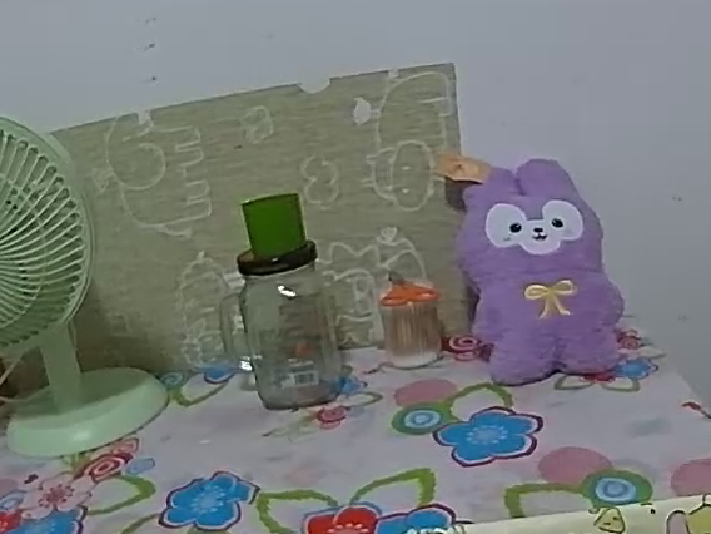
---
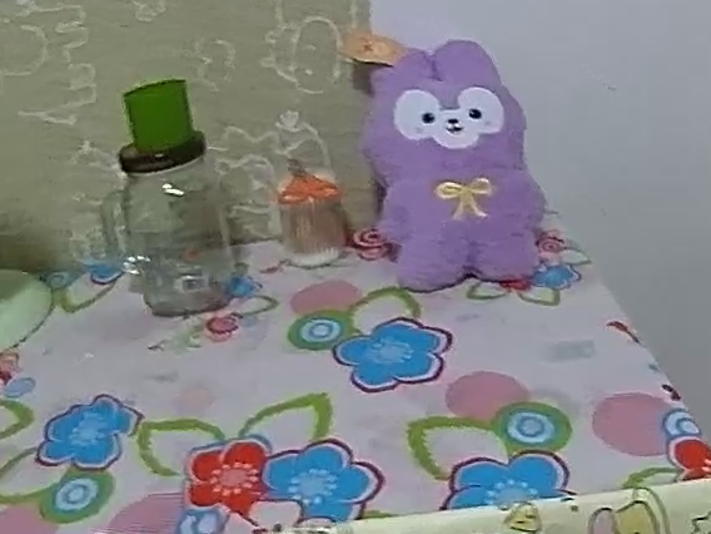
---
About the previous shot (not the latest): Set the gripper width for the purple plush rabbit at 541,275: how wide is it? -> About 126 mm, judging by the image.
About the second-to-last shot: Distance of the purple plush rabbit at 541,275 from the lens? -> Roughly 672 mm.
